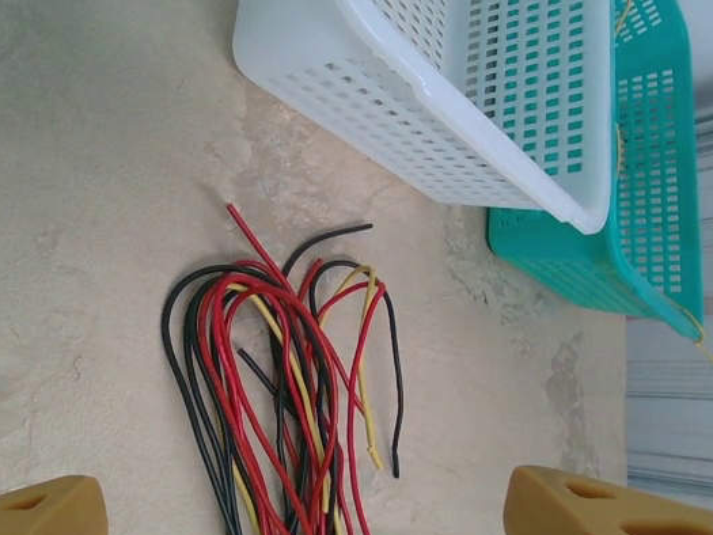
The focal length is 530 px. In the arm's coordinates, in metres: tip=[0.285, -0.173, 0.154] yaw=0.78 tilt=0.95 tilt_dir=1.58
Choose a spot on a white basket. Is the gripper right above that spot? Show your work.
White basket: at (429, 72)
Spot straight below the gripper: (33, 439)
Error right in the image ≈ 0.090 m
Error up in the image ≈ 0.135 m
Image right, in the arm's axes = (cos(yaw), sin(yaw)) = (cos(0.78), sin(0.78)) = (0.711, 0.703)
Image up, in the arm's axes = (-sin(yaw), cos(yaw)) = (-0.703, 0.711)
Move = error right × image right + error up × image up = 0.090 × (0.711, 0.703) + 0.135 × (-0.703, 0.711) = (-0.031, 0.159) m
New position = tip + move = (0.285, -0.173) + (-0.031, 0.159) = (0.254, -0.014) m
Distance to move = √((-0.031)² + 0.159²) = 0.162 m
Lined up (within 0.02 m)? 0.162 ≥ 0.02, so no
